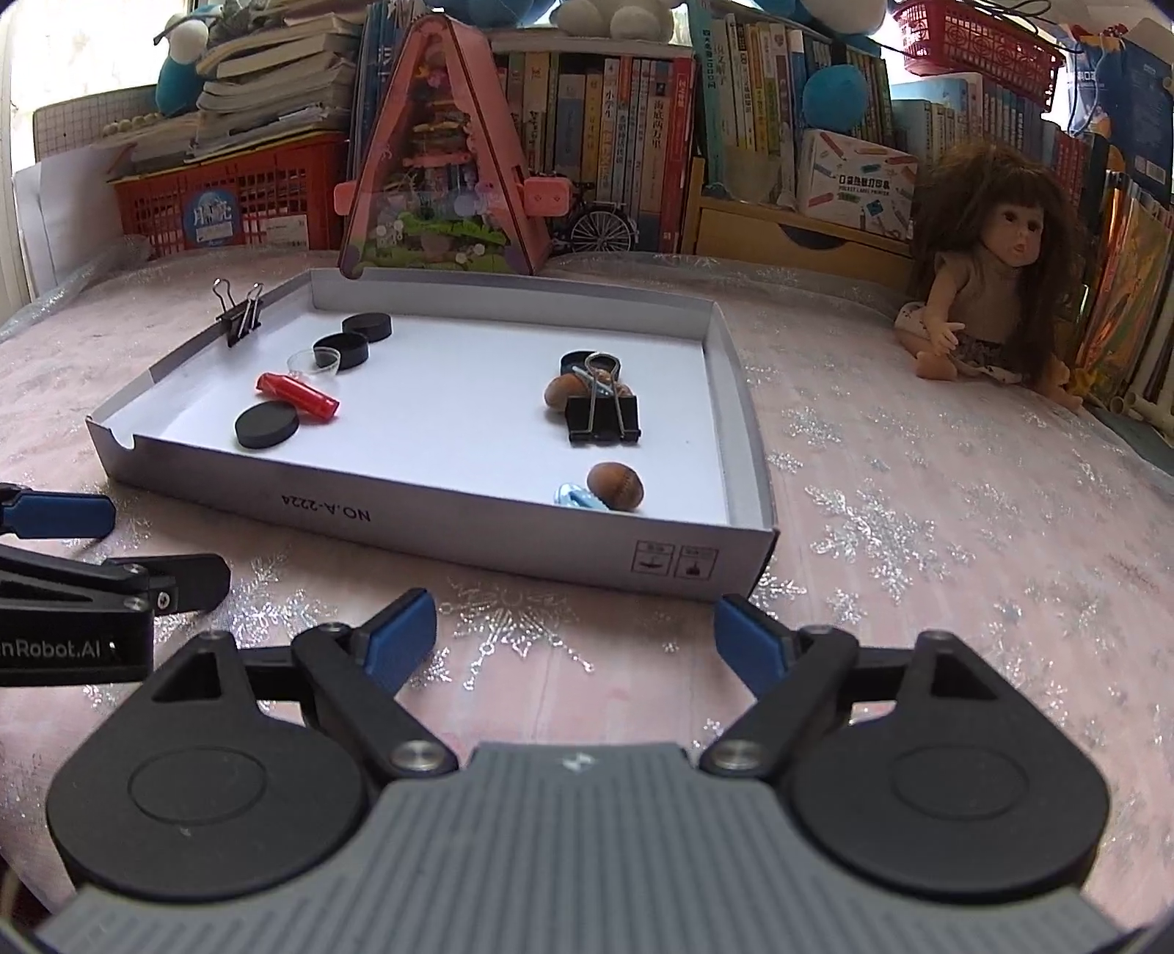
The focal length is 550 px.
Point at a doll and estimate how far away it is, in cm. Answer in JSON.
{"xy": [992, 249], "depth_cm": 36.4}
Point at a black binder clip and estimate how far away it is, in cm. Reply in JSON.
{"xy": [605, 415], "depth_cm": 25.8}
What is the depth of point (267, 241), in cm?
52.7
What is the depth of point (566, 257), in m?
0.51
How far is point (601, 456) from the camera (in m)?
0.25
